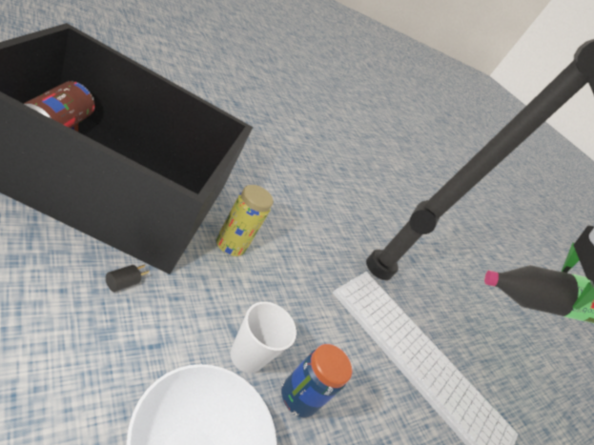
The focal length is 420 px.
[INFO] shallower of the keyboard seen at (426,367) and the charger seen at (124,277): The charger
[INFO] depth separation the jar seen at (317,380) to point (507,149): 7.5 in
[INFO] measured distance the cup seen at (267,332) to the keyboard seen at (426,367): 14.0 in
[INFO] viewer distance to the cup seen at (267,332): 26.6 in
